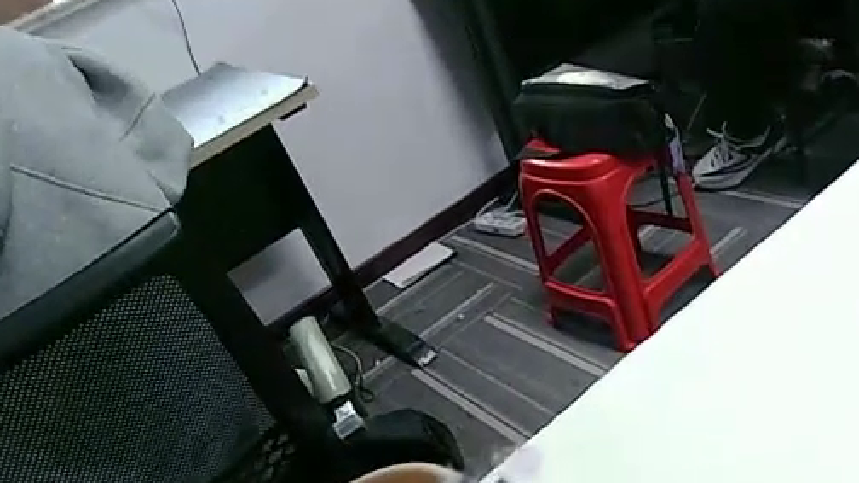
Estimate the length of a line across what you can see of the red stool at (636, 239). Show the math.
Physical span: about 41.7 cm
Edge pixels: (538, 264), (701, 224)
Span in the image = sqrt((701 - 538)^2 + (264 - 224)^2) = 168 px
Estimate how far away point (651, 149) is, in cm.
167.0
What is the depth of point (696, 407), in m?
0.49
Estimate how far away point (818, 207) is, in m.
0.62
